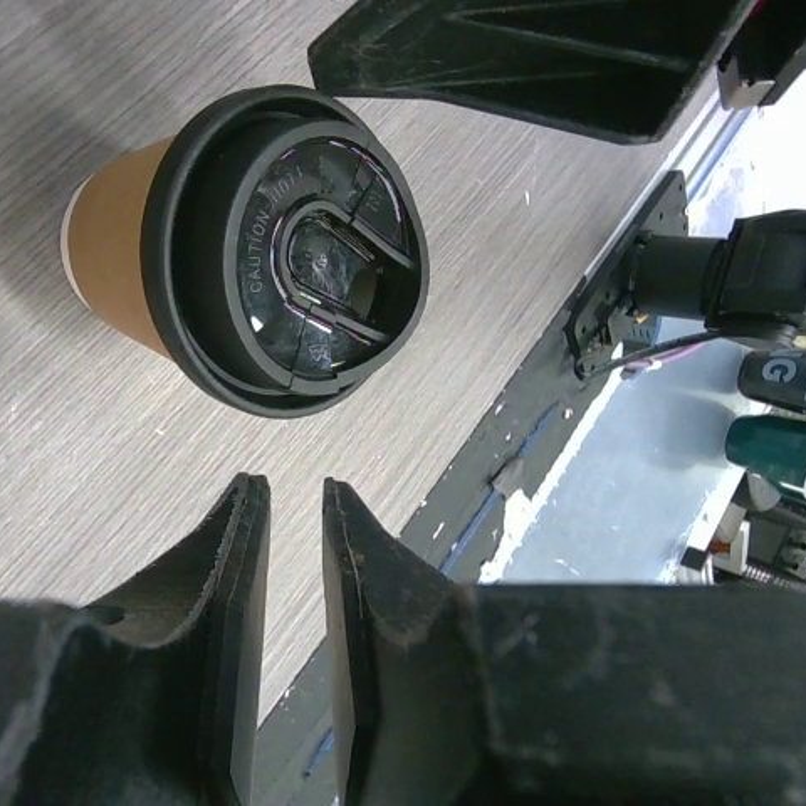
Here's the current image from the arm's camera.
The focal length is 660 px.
the black lid @ (289, 272) width: 7.9 centimeters
measured depth of the black lid @ (289, 272): 16.7 centimeters
